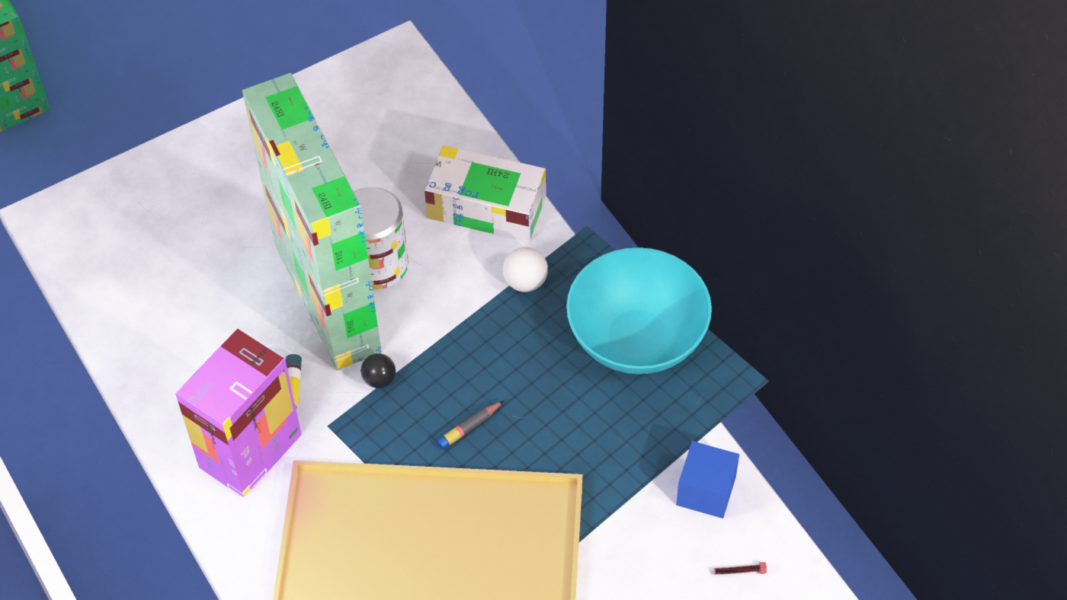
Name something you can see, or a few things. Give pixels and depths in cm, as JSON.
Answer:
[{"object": "bowl", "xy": [639, 310], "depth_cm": 228.8}, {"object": "box", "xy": [485, 193], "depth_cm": 231.7}]

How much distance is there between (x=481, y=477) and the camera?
2167 mm

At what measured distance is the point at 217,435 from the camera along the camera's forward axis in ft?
6.76

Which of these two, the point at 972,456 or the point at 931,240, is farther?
the point at 972,456

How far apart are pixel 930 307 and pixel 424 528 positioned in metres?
0.67

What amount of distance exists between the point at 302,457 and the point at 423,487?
0.464 feet

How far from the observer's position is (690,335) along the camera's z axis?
224.7cm

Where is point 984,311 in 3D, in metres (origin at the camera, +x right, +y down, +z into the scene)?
(0.508, 0.013, 2.221)

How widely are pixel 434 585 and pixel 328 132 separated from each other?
63.6cm

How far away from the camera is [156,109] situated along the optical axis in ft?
10.75

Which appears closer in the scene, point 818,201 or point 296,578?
point 296,578

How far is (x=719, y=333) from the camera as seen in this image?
297.2 centimetres

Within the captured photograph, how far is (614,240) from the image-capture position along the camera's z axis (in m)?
3.12

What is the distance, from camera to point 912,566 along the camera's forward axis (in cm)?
273.1

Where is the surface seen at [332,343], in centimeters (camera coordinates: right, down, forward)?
(-22.5, 4.9, 220.4)

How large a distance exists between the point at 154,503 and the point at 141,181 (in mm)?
644

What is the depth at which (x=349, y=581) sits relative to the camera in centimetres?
210.2
